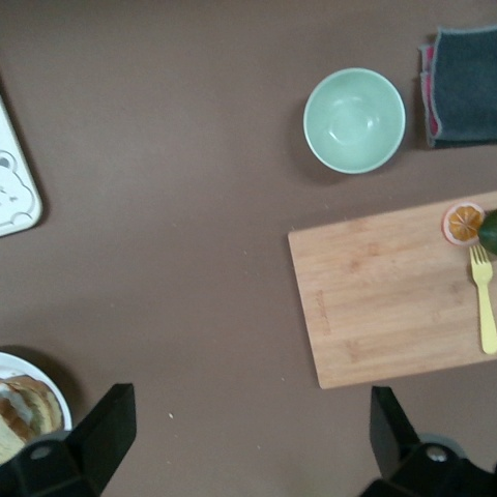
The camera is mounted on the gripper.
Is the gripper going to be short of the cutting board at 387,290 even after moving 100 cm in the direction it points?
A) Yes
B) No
B
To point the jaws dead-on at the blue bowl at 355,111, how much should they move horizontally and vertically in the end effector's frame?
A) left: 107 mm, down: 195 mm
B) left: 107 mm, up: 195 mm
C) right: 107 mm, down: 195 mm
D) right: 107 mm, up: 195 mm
D
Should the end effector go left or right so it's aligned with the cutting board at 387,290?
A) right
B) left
A
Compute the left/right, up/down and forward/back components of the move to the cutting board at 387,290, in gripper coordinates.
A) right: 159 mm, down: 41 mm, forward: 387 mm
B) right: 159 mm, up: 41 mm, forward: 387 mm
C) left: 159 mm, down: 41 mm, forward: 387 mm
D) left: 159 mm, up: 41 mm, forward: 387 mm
A
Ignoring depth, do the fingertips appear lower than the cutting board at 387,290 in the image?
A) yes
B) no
A
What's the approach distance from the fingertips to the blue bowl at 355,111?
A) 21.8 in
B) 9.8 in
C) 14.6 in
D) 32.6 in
C
